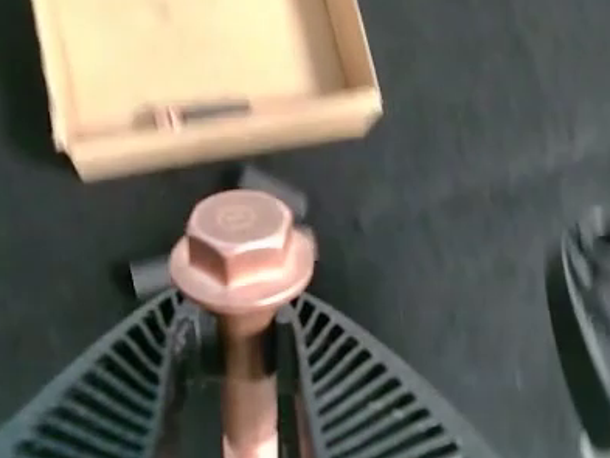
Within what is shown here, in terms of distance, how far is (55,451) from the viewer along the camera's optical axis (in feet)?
0.28

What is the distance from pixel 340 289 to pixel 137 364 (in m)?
0.26

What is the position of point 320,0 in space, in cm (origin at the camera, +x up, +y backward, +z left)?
(12.7, -38.7, -0.9)

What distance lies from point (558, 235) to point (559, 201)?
20 millimetres

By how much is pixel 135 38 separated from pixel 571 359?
0.26 metres

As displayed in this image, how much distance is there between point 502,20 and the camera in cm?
41.4

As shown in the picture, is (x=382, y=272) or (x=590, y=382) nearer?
(x=590, y=382)

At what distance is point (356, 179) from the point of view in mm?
377

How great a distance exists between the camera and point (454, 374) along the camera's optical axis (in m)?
0.36

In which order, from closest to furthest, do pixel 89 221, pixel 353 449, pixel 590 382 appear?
pixel 353 449 < pixel 590 382 < pixel 89 221

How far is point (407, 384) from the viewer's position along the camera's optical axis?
3.88 inches

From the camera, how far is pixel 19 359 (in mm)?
330

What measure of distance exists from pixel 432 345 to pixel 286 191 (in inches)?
4.26

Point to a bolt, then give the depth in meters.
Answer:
(239, 353), 0.119 meters

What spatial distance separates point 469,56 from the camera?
40.5 centimetres

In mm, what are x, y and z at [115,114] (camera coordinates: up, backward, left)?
(58, -355, 96)

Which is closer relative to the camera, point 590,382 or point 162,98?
point 590,382

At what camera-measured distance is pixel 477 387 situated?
36.2cm
